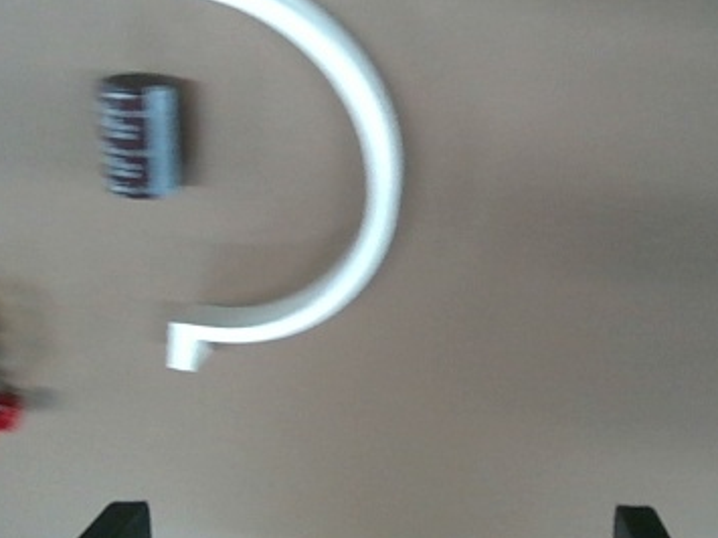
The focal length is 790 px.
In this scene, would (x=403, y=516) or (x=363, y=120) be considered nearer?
(x=363, y=120)

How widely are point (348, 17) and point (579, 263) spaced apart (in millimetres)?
147

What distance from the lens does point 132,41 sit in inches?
12.91

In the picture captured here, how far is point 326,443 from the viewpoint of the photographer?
0.415 m

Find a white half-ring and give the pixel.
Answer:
(385,160)

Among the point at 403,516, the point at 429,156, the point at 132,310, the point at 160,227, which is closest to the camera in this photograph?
the point at 429,156

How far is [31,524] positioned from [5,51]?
0.276 metres

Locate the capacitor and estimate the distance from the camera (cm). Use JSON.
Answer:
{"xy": [144, 138], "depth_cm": 31.8}

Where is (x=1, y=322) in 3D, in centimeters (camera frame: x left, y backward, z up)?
(17.6, -40.5, -2.6)

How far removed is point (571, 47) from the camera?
0.304 metres

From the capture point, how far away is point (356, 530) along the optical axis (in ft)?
1.452

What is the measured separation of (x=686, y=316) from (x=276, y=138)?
204 mm

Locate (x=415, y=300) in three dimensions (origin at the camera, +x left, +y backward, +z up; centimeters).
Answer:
(-2.7, -36.8, -1.5)

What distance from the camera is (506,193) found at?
33.6cm

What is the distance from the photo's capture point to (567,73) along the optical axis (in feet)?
1.012

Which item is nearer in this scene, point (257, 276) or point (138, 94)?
point (138, 94)

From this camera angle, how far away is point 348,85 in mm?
299

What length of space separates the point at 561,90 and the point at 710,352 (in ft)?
0.492

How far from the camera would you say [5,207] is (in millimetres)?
373
